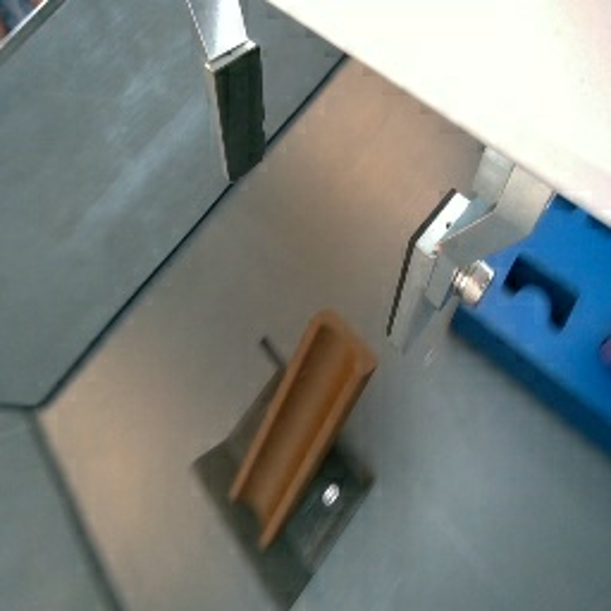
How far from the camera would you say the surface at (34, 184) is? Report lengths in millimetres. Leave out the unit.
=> 373
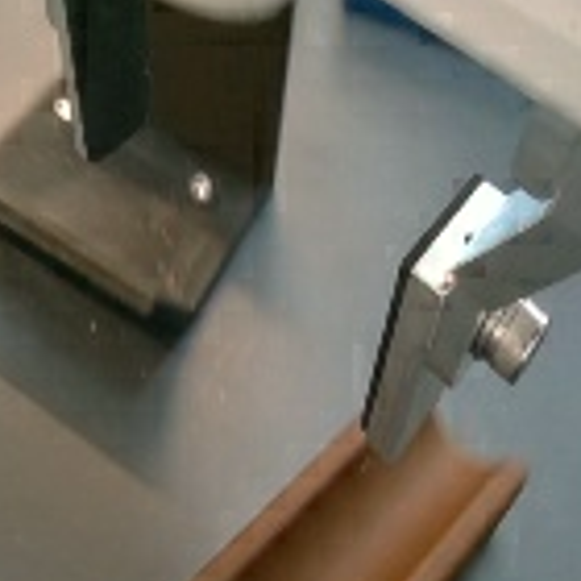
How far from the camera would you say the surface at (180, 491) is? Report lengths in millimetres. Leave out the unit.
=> 225
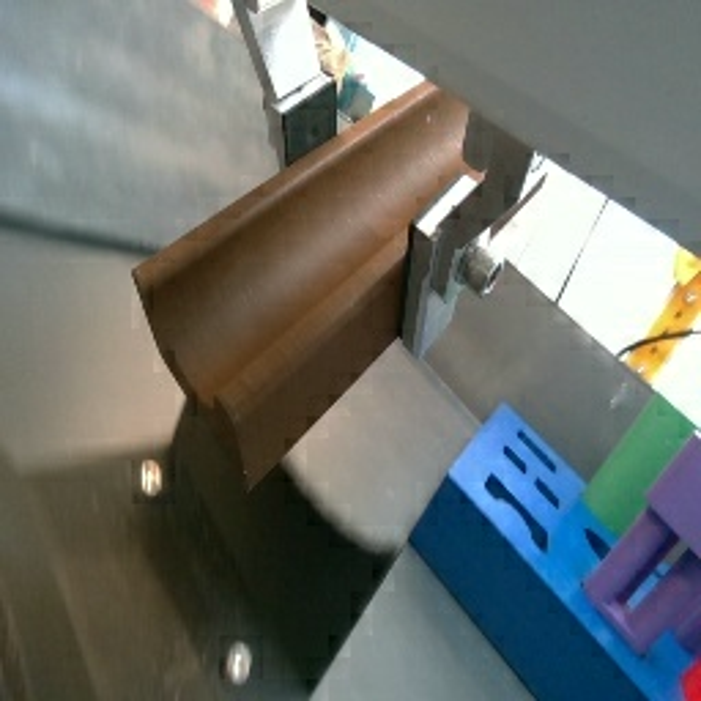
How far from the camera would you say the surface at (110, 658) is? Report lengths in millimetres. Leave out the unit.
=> 146
